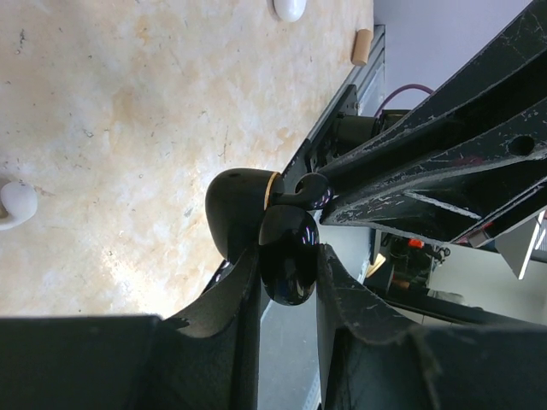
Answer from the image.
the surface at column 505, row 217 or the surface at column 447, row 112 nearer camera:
surface at column 447, row 112
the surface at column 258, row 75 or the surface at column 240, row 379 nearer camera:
surface at column 240, row 379
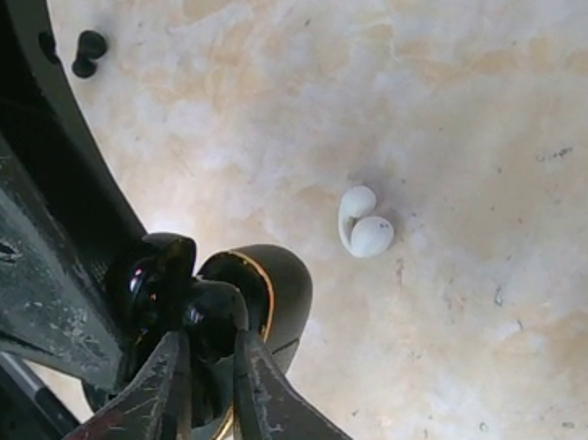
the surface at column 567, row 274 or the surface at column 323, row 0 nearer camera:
surface at column 567, row 274
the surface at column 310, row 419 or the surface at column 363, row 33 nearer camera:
surface at column 310, row 419
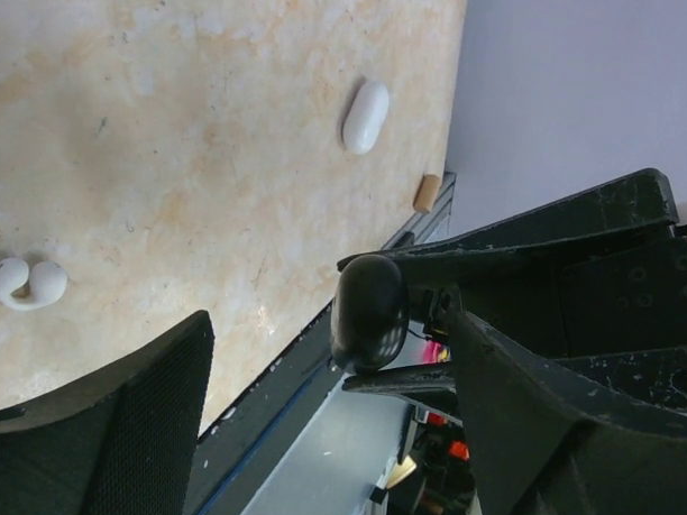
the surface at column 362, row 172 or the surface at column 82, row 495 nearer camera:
surface at column 82, row 495
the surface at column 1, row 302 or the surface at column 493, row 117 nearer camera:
surface at column 1, row 302
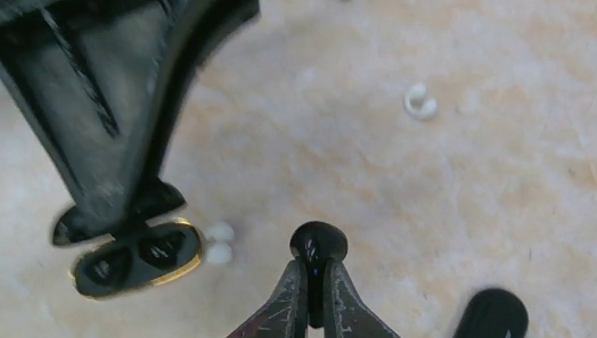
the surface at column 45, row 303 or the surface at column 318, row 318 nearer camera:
surface at column 318, row 318
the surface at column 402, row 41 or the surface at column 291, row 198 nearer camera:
surface at column 291, row 198
